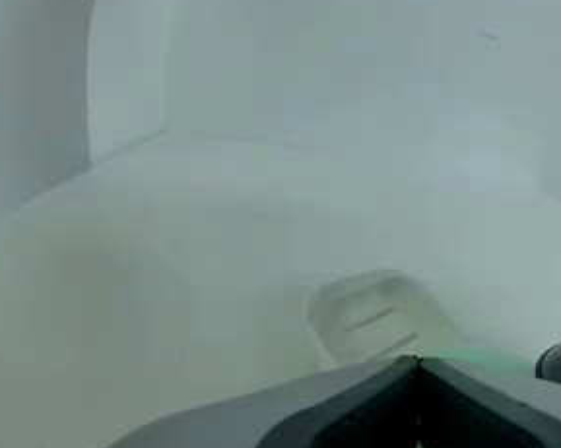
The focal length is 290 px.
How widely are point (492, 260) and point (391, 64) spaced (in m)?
0.388

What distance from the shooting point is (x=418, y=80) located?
45.1 cm

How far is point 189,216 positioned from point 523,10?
0.645m

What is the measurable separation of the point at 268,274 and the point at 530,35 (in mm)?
626

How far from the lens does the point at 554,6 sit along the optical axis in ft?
1.028

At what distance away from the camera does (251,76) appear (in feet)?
1.663

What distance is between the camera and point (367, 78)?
0.470 m

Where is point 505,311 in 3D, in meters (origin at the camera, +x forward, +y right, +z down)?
(0.177, 0.168, 0.073)

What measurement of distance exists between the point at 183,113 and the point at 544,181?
0.782 meters

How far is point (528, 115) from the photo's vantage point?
42.5 cm

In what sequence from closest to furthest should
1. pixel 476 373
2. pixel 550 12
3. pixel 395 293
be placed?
pixel 476 373 → pixel 395 293 → pixel 550 12

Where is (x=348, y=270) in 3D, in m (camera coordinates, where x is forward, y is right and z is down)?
(0.229, 0.052, 0.037)

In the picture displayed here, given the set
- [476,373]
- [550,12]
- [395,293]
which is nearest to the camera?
[476,373]

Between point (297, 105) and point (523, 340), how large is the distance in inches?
19.37

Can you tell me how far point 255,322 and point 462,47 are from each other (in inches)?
21.61

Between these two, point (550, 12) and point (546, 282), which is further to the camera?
point (550, 12)

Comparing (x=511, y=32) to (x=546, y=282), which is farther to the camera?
(x=511, y=32)

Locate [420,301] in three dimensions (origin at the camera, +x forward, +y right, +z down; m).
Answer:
(0.192, 0.097, 0.059)

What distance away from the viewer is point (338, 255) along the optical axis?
248 mm

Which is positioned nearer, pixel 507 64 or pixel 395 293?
pixel 395 293

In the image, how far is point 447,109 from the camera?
463 millimetres

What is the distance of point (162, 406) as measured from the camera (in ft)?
0.450

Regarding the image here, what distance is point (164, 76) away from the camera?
526 millimetres
